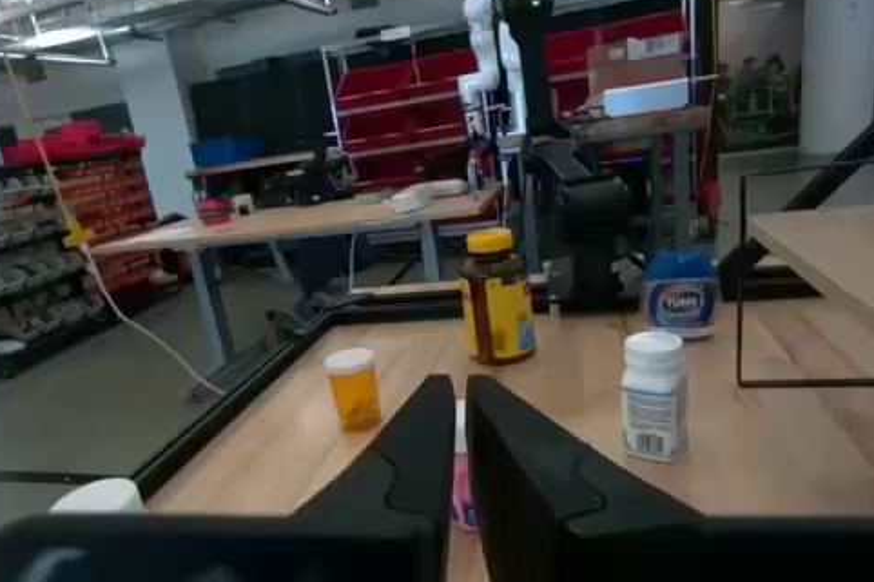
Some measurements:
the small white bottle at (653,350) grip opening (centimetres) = 4.4
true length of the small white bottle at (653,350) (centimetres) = 9.3
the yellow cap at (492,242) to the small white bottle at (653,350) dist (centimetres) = 25.1
